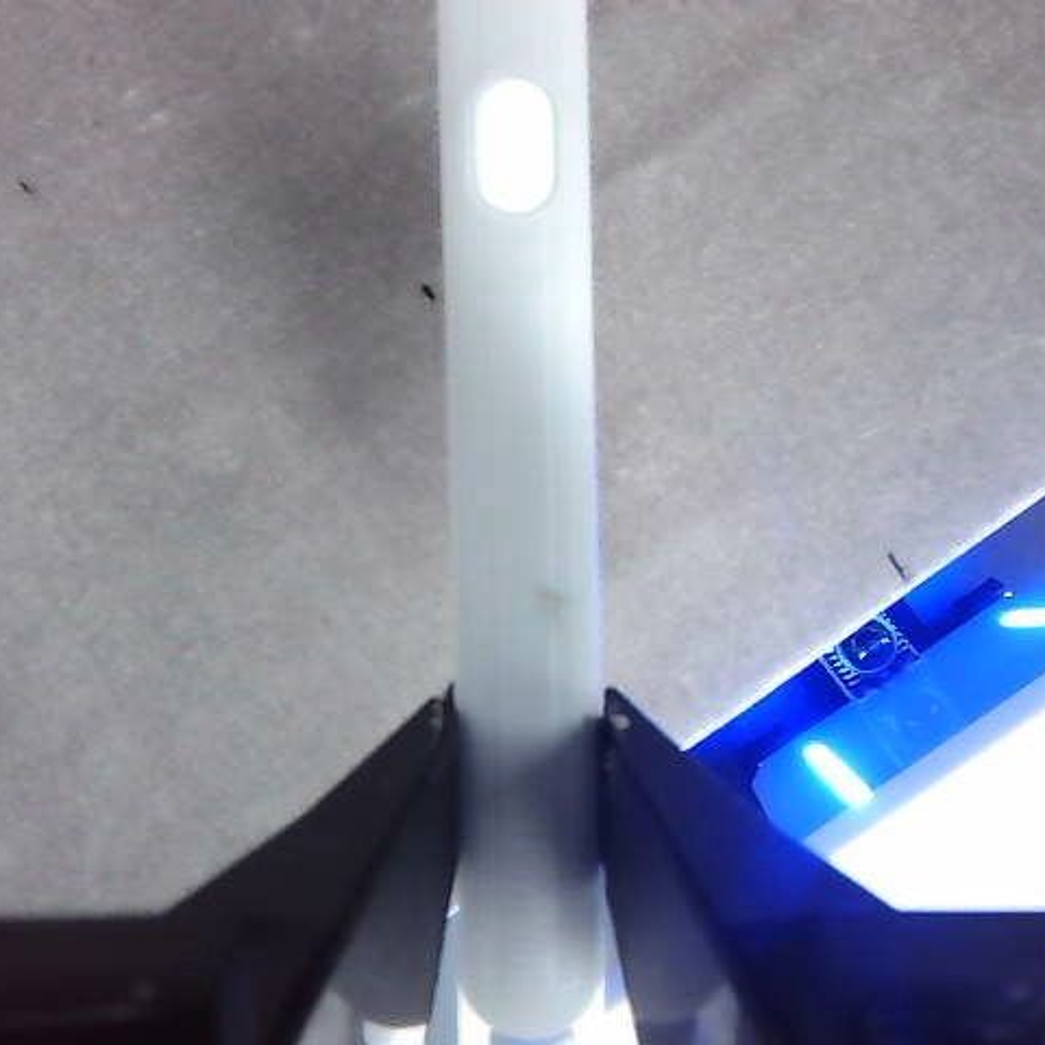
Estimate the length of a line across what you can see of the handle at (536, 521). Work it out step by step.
True span: about 1.7 cm
Edges: (451, 523), (597, 520)
Span in the image = sqrt((597 - 451)^2 + (523 - 520)^2) = 146 px
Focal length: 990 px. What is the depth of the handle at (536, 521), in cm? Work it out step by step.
Distance from the camera = focal length * true span / span in the image = 990 * 1.7 / 146 = 11.5 cm
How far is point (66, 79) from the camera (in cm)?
29.3
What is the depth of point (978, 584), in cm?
90.7
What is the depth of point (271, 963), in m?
0.064
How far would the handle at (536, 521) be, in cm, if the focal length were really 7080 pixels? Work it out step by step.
Distance from the camera = focal length * true span / span in the image = 7080 * 1.7 / 146 = 82.4 cm
